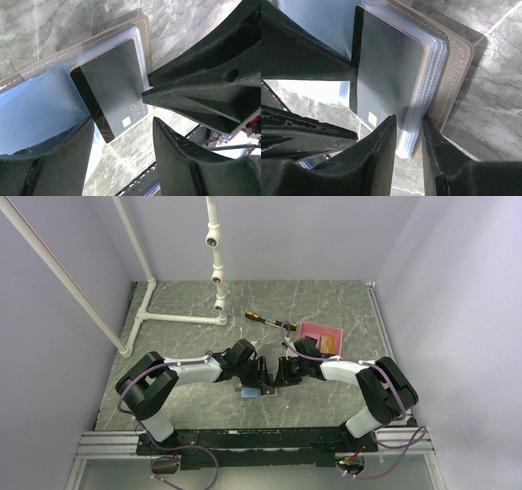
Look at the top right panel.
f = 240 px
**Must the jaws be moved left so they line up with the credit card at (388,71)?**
yes

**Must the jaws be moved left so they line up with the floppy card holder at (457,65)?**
no

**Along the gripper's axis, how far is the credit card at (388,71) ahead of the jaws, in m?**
0.020 metres

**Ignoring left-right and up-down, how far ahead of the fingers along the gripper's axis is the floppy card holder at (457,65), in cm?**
0.7 centimetres

